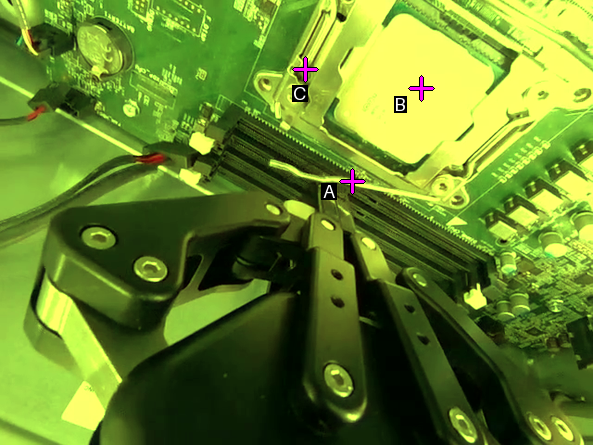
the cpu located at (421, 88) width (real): 4.2 centimetres.
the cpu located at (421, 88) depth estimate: 12.2 centimetres.
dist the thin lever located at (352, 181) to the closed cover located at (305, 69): 5.2 centimetres.
